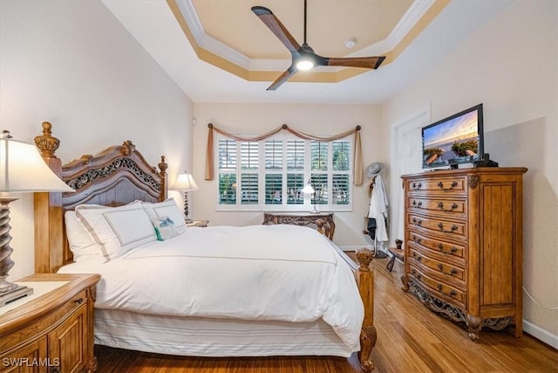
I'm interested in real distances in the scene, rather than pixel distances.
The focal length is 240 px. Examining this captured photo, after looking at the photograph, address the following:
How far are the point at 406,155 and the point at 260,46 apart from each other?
9.11 ft

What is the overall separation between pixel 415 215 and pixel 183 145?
11.5ft

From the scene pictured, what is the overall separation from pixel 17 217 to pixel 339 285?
1982 mm

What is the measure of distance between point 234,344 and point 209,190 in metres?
3.21

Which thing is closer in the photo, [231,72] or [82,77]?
[82,77]

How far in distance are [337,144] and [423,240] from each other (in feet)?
8.41

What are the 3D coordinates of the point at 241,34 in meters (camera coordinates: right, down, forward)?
(-0.46, -1.85, 2.96)

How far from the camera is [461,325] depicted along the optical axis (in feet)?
6.99

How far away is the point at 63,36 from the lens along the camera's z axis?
5.70 ft

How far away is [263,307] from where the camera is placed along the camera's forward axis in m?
1.52

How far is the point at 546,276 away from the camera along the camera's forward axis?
1.88m

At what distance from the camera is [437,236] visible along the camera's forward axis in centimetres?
231

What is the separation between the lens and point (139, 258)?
1.61 meters

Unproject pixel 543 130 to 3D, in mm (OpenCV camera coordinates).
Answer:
(2069, -436, 1898)

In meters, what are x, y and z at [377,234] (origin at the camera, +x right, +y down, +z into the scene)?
(1.71, 0.83, 4.19)

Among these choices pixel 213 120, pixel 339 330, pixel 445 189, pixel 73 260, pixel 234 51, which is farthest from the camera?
pixel 213 120

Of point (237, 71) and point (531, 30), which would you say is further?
point (237, 71)

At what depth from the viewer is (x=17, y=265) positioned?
145cm

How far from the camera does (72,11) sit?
5.95ft

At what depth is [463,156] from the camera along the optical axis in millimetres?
2242

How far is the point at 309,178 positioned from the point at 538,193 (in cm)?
308

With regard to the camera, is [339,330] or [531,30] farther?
[531,30]

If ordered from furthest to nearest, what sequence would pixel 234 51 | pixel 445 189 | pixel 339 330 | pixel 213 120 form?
pixel 213 120 → pixel 234 51 → pixel 445 189 → pixel 339 330
